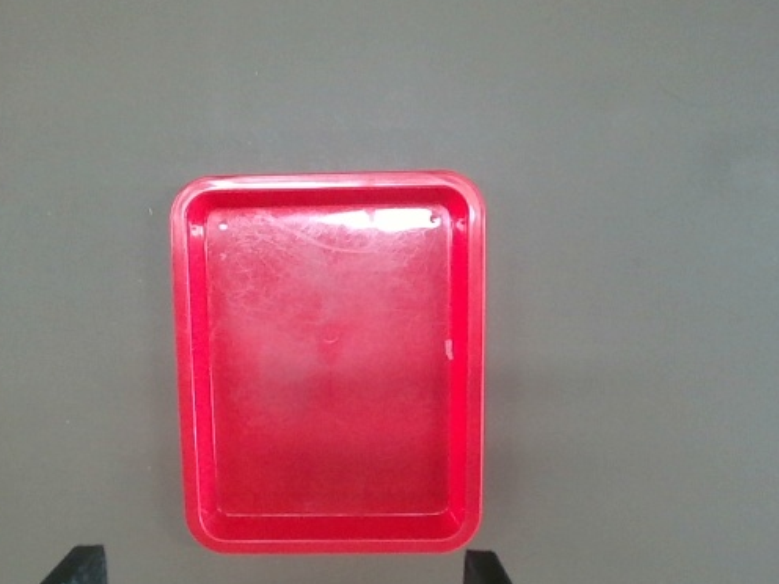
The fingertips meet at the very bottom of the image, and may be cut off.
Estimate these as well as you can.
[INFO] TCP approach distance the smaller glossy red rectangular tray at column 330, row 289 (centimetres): 39.1
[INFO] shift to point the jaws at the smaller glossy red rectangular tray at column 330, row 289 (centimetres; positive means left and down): [-1.3, -6.3]
